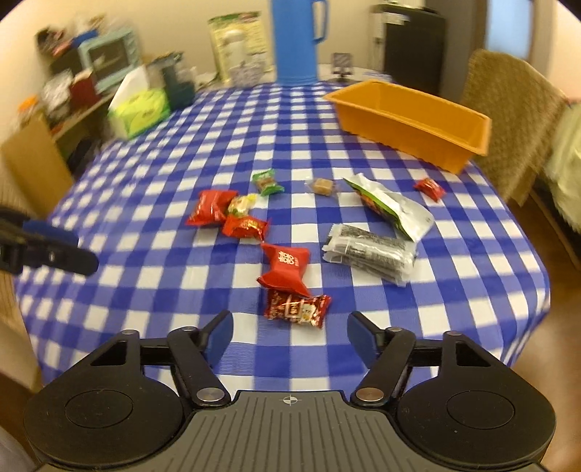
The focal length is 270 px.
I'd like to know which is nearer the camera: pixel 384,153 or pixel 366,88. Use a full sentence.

Of pixel 366,88 and pixel 384,153, the one nearer the lens is pixel 384,153.

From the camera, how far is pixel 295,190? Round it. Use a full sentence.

The distance from the camera to pixel 295,190 is 34cm.

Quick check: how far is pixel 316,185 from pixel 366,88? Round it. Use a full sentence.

As the crow flies, pixel 316,185 to pixel 366,88 is 33cm.

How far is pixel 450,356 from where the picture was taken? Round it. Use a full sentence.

The camera sees pixel 450,356 at a depth of 7cm.

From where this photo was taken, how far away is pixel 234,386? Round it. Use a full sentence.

Measured from the camera, pixel 234,386 is 19cm away.

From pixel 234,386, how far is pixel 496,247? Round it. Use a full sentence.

The 3D distance between pixel 234,386 and pixel 496,247 comes to 32cm.

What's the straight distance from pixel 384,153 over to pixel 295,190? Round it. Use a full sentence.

The direct distance between pixel 384,153 and pixel 295,190 works out to 17cm.

